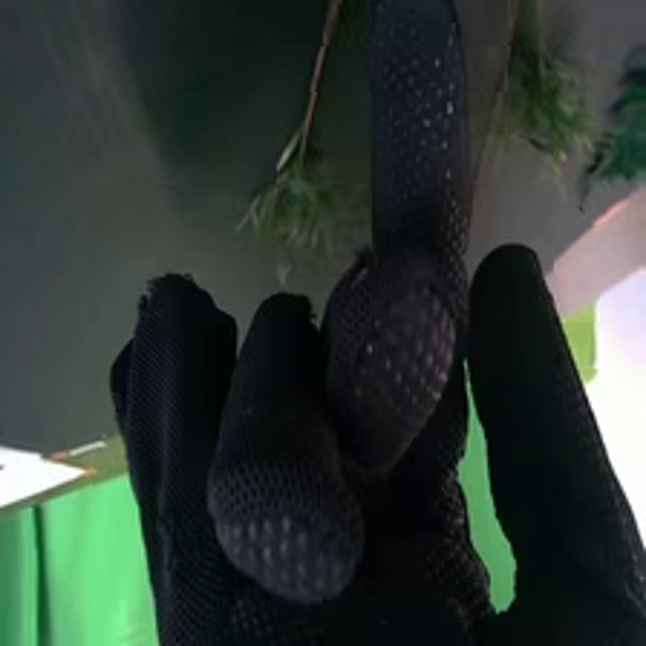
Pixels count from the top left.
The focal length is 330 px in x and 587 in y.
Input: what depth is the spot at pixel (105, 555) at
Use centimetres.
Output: Roughly 107.5 cm from the viewpoint.
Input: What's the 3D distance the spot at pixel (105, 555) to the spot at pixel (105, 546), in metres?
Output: About 0.016 m apart.
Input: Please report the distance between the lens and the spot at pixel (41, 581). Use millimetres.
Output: 1056 mm.
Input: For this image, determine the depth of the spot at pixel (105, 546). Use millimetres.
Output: I'd estimate 1080 mm.
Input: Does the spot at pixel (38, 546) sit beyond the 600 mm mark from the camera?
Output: Yes.
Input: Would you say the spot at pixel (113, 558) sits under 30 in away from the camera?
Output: No.
